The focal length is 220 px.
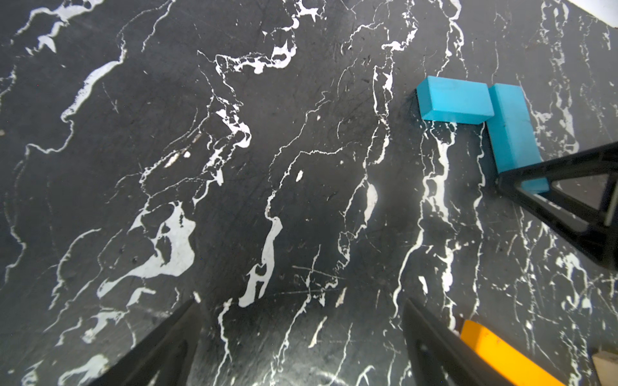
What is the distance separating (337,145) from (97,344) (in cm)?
17.5

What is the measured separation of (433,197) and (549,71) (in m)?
0.22

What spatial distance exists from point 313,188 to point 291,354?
94mm

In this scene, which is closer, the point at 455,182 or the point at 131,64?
the point at 131,64

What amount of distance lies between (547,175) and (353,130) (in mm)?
130

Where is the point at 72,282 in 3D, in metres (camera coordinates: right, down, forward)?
(-0.121, 0.047, 0.114)

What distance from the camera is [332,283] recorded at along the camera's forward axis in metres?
0.14

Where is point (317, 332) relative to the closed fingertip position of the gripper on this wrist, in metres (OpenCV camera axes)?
(0.009, 0.031, 0.035)

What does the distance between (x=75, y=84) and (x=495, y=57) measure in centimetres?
35.6

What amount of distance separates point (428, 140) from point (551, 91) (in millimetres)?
170

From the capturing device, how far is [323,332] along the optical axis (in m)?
0.13

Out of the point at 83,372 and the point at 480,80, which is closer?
the point at 83,372

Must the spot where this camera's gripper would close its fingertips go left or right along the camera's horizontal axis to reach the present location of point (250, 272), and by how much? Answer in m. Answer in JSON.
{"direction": "left", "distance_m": 0.031}

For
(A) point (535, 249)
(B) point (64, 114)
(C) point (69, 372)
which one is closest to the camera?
(C) point (69, 372)

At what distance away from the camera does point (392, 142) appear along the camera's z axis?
0.567 ft

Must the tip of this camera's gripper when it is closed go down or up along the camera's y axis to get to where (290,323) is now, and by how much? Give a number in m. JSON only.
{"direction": "down", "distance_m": 0.025}

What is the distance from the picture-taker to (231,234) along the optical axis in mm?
134

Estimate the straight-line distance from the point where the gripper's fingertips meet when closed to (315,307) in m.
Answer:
0.04

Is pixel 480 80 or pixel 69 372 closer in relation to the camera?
pixel 69 372

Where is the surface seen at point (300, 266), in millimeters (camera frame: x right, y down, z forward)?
(-1, 47, 137)

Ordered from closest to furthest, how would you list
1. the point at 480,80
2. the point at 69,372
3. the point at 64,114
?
the point at 69,372 → the point at 64,114 → the point at 480,80

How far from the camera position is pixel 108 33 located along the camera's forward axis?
0.490 feet

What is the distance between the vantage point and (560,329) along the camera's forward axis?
161 millimetres

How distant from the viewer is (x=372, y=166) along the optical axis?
0.16 m

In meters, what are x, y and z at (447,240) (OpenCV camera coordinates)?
(0.108, 0.037, 0.161)

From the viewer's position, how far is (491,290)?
15.8cm

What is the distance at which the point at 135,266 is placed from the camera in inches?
4.76
